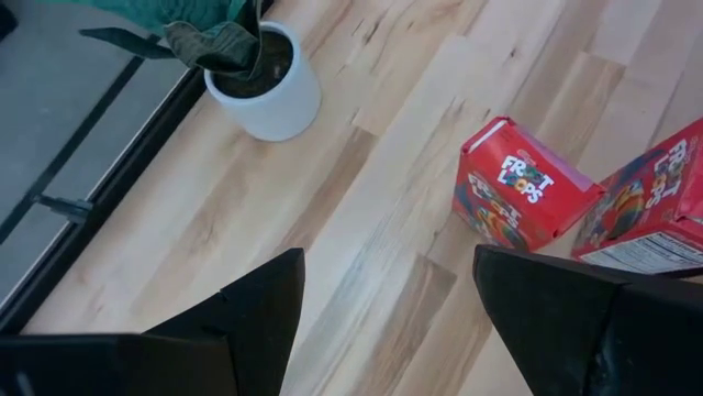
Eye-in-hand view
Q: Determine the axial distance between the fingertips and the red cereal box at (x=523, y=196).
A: roughly 10.0 cm
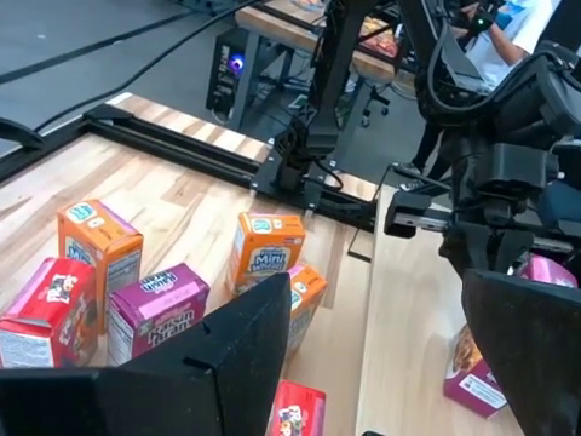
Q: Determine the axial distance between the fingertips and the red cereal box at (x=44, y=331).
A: roughly 14.7 cm
